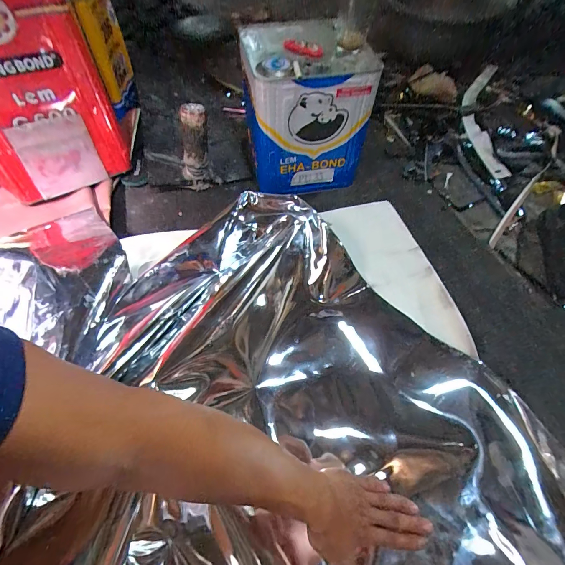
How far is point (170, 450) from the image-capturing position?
223mm

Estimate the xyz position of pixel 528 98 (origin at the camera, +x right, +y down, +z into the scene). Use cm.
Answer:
(80.1, -59.8, 99.4)

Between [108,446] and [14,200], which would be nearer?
[108,446]

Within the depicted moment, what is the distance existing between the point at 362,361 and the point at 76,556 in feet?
1.42

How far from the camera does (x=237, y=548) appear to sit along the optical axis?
0.39 metres

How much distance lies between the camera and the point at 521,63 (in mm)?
1005

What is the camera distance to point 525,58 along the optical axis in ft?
3.27

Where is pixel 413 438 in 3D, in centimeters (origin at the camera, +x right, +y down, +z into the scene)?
(20.0, 23.9, 46.9)

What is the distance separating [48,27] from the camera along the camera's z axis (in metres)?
0.49

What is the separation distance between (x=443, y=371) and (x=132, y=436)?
1.553ft

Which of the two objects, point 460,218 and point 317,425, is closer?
point 317,425

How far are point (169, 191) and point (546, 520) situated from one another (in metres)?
0.85

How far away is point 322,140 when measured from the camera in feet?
2.03

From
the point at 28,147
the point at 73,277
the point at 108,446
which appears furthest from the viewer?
the point at 28,147

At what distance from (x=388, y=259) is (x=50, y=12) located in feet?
2.32

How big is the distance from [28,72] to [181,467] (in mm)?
686

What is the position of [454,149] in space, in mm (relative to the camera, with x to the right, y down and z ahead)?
(461, -358, 821)

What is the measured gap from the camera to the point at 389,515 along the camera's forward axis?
405 mm

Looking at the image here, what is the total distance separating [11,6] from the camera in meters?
0.46

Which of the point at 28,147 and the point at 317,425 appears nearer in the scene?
the point at 317,425

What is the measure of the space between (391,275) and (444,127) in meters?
0.56

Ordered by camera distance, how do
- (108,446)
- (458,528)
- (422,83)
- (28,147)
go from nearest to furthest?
(108,446), (458,528), (28,147), (422,83)

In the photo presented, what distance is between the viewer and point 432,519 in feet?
1.36
